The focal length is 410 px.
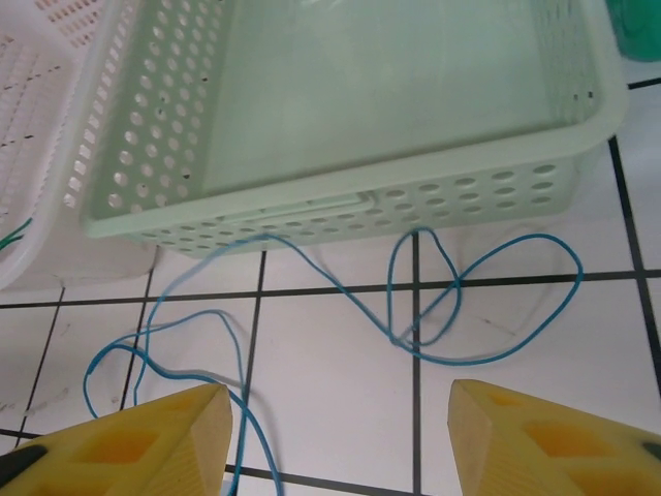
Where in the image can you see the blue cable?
(391, 295)

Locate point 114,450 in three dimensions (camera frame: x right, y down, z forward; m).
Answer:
(-0.038, 0.035, 0.071)

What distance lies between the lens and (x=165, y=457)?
0.061 m

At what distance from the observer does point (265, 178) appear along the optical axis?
28.8 cm

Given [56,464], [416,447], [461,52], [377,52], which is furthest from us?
[377,52]

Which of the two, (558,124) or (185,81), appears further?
(185,81)

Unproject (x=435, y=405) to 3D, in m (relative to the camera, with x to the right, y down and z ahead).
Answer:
(0.050, 0.073, 0.194)

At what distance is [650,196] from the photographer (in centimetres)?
18.7

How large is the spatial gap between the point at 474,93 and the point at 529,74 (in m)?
0.030

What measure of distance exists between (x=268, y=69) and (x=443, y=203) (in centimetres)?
21.5

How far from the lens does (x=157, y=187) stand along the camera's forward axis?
273 millimetres

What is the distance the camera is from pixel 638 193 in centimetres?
18.9

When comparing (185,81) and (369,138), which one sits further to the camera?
(185,81)

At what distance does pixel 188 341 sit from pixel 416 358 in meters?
0.151

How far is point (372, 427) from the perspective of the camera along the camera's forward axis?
0.203 metres

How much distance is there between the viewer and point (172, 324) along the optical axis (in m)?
0.278

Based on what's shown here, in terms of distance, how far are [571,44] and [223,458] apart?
18.0cm

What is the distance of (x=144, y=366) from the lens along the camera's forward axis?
10.81 inches
